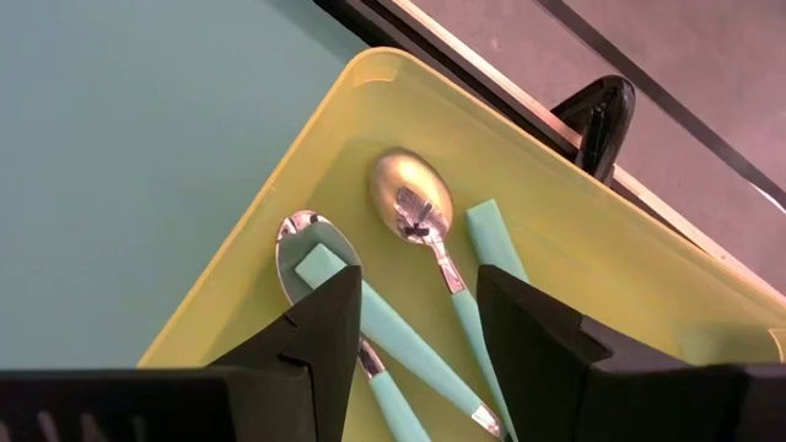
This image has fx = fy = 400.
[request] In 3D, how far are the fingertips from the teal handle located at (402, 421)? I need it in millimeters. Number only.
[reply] 105
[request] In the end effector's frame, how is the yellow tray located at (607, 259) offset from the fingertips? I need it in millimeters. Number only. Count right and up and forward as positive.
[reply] [106, -39, 99]
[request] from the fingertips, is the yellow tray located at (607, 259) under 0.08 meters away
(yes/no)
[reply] no
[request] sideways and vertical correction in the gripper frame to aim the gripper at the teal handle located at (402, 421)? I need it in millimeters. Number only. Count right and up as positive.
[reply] [-5, -95]
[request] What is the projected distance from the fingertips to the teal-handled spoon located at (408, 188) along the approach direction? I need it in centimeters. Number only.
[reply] 9.1
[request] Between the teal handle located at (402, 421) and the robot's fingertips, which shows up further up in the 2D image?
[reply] the robot's fingertips
